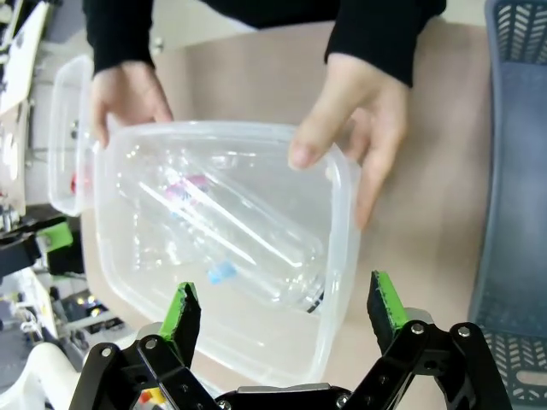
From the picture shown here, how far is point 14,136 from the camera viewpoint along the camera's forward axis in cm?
116.5

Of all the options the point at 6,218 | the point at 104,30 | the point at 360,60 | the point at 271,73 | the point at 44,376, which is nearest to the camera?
the point at 360,60

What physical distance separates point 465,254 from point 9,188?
6.267 ft

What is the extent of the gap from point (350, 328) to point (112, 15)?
474mm

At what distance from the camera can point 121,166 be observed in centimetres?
36.5

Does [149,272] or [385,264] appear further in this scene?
[149,272]

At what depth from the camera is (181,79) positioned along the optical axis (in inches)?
18.59

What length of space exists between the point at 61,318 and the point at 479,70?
7.093ft

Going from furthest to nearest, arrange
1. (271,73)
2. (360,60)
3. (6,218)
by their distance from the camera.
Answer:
(6,218)
(271,73)
(360,60)

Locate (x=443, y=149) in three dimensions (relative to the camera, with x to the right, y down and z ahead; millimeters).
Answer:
(170, -62, 278)

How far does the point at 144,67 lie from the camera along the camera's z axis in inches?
12.27

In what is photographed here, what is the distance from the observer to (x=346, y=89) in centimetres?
18.8

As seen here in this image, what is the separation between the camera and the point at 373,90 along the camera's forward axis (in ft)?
0.636

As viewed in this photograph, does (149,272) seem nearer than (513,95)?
No

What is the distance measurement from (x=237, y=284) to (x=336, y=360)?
6.65 inches

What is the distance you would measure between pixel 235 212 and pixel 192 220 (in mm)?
67

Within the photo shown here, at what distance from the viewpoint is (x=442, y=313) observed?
29.1cm

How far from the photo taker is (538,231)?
228mm

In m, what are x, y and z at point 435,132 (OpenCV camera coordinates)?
(0.164, -0.079, 0.280)

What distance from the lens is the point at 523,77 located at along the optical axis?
21.7 cm

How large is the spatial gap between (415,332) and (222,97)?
407 millimetres

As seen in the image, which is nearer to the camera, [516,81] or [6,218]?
[516,81]

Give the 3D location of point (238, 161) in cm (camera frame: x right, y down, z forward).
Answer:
(-4.5, -6.4, 39.6)
